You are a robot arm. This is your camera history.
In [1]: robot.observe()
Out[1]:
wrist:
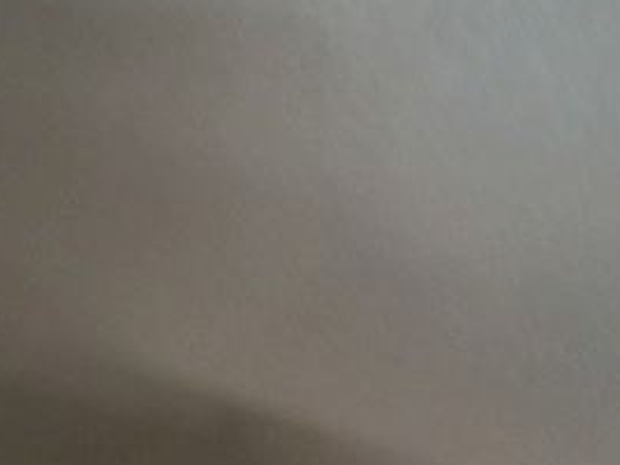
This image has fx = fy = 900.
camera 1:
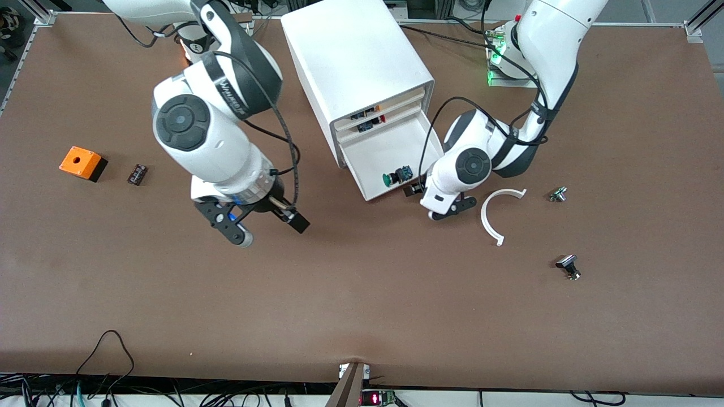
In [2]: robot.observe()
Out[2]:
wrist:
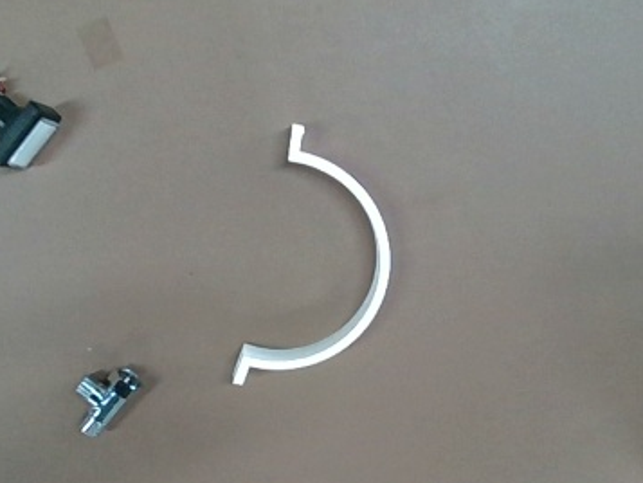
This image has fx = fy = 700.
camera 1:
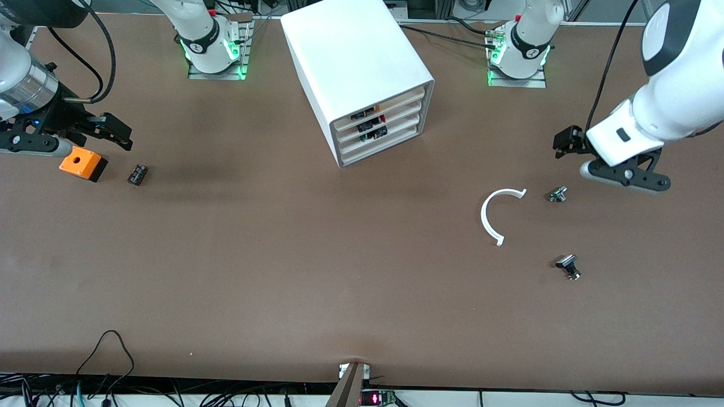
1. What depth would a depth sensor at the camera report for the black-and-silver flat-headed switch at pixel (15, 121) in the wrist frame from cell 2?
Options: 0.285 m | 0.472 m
0.472 m
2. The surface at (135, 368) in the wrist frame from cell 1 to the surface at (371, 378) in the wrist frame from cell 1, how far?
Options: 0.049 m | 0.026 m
0.049 m
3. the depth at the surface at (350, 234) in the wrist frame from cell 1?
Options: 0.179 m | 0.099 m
0.179 m
